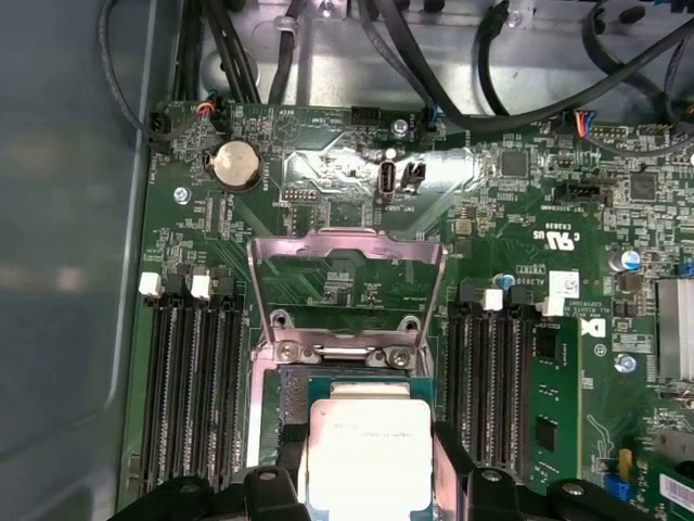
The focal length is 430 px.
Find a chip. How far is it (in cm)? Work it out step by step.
Location: (545, 429)
Edge pixels: (546, 419), (546, 449)
Span in pixels = 449 − 419 = 30 px
Actual span ≈ 1.1 cm
Depth = focal length × actual span / span in pixels = 430 × 1.1 / 30 = 15.8 cm
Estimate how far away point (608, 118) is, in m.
0.206
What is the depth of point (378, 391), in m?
0.154
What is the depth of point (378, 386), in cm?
15.5
